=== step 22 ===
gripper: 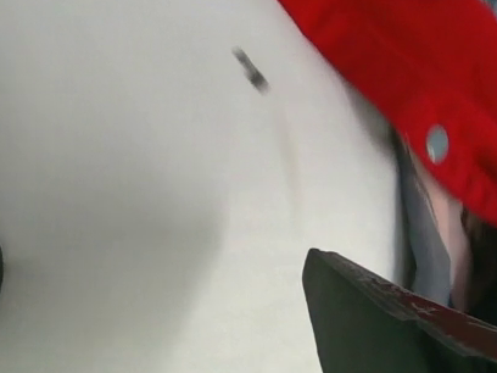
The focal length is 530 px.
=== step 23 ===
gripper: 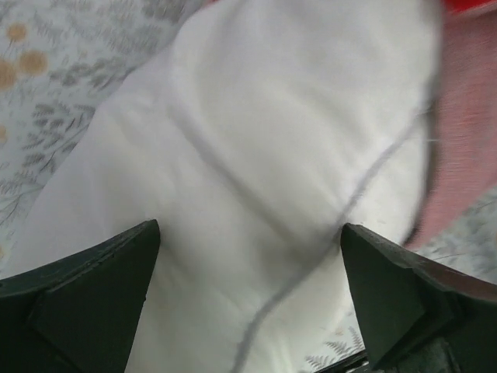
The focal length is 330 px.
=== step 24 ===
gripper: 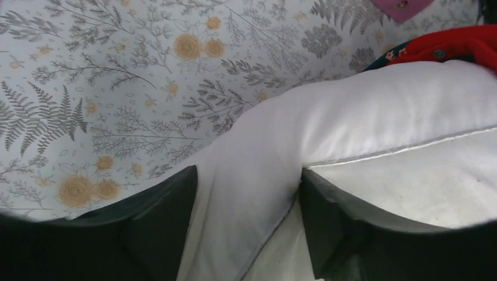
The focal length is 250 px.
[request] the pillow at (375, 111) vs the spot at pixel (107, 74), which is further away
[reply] The spot at pixel (107, 74).
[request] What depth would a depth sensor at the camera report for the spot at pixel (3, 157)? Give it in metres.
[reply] ~0.337 m.
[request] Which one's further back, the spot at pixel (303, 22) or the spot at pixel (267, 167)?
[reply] The spot at pixel (303, 22).
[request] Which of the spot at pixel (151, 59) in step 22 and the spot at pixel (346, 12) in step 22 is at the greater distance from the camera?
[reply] The spot at pixel (346, 12) in step 22.
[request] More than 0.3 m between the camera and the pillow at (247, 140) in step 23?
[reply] No.
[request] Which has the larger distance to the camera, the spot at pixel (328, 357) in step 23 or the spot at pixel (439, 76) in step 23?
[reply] The spot at pixel (328, 357) in step 23.
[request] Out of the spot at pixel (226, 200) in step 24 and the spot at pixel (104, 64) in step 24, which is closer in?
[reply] The spot at pixel (226, 200) in step 24.
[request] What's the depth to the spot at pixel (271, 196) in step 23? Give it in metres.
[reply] ~0.147 m.
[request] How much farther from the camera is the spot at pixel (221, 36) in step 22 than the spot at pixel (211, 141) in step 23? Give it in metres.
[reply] 0.040 m.
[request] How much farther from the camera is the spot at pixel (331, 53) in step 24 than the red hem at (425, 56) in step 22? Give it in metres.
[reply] 0.189 m.
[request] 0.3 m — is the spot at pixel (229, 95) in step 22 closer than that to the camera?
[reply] Yes.
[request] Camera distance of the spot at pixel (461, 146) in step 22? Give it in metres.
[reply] ~0.248 m.
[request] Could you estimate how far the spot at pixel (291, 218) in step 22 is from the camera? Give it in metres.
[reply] ~0.198 m.
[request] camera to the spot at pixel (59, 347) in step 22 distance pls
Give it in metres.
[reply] ~0.144 m.
